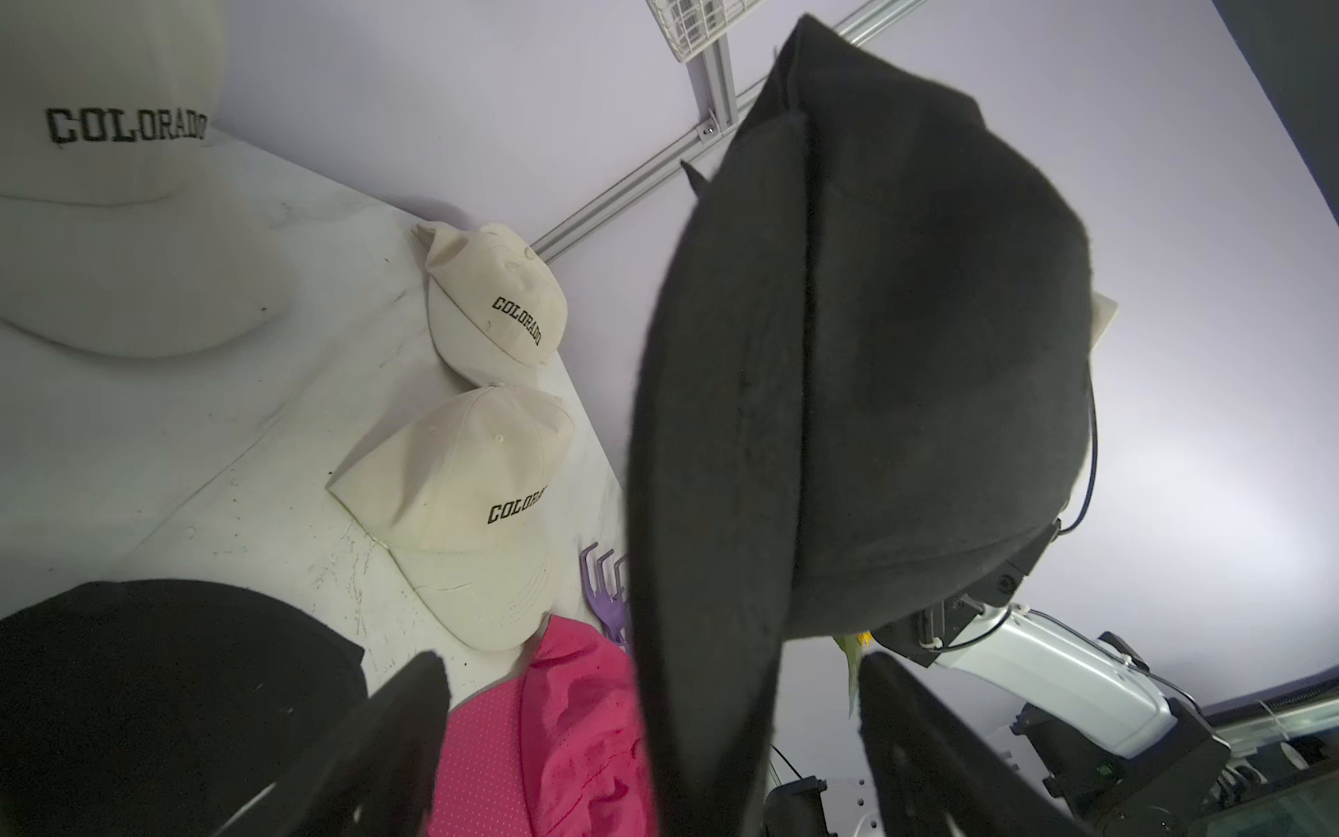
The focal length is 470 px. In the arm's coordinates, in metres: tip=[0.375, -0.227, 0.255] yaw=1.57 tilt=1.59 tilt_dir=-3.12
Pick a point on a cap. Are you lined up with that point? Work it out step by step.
Cap: pixel (448, 486)
Going straight down, the gripper lands at: (659, 677)
Offset right in the image: about 0.011 m (as if seen from straight overhead; perspective puts the point's pixel left of the landing spot)
Offset up in the image: about 0.230 m
Image right, in the arm's axes = (cos(yaw), sin(yaw)) = (cos(1.57), sin(1.57)) = (0.001, 1.000)
Image up, in the arm's axes = (-sin(yaw), cos(yaw)) = (-1.000, 0.001)
Move = offset right * image right + offset up * image up = 0.011 * (0.001, 1.000) + 0.230 * (-1.000, 0.001) = (-0.230, 0.011) m
Goal = tip + move = (0.375, -0.227) + (-0.230, 0.011) = (0.145, -0.216) m
Length of the move = sqrt((-0.230)^2 + 0.011^2) = 0.230 m
Lined up (within 0.02 m)? 0.230 >= 0.02, so no
